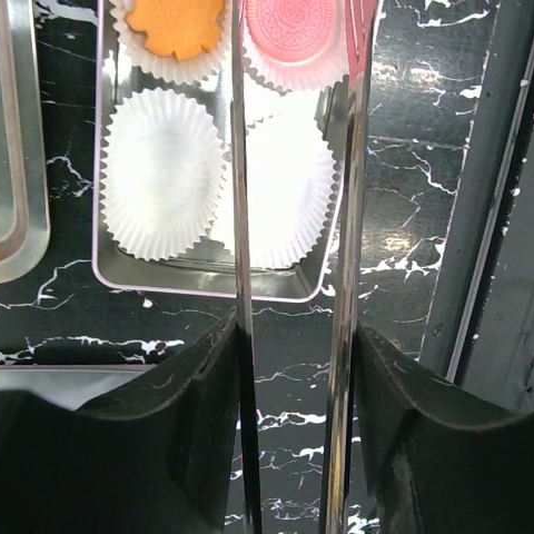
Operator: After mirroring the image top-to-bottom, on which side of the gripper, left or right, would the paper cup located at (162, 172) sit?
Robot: left
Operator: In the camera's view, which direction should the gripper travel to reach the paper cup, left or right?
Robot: left
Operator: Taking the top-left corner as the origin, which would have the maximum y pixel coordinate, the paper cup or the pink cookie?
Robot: the paper cup
